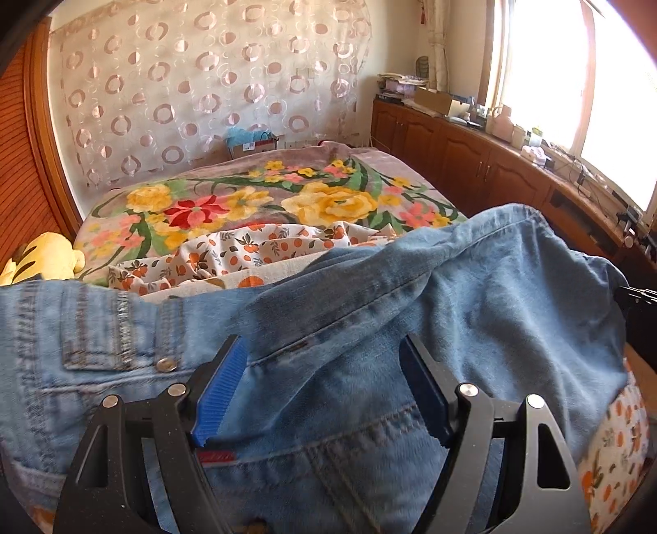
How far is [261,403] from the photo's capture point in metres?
0.11

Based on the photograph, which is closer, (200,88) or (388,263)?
(388,263)

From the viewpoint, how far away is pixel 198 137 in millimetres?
1364

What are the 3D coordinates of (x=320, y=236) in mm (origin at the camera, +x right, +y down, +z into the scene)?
(-7, -92, 576)

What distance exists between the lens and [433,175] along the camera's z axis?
1423 mm

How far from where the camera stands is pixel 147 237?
592mm

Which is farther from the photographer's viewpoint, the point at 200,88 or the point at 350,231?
the point at 200,88

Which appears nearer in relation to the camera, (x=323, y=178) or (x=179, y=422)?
(x=179, y=422)

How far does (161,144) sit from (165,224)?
111.4cm

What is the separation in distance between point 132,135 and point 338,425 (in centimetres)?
189.0

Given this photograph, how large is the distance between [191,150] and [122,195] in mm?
856

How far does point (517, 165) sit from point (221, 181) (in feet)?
4.45

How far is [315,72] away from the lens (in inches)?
52.23

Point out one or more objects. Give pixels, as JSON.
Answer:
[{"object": "yellow plush toy", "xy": [45, 258]}]

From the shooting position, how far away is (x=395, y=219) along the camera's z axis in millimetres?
746

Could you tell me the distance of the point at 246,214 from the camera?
28.17 inches

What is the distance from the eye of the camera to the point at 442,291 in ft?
0.50

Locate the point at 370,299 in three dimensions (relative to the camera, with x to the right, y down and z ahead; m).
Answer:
(0.026, 0.013, 0.139)
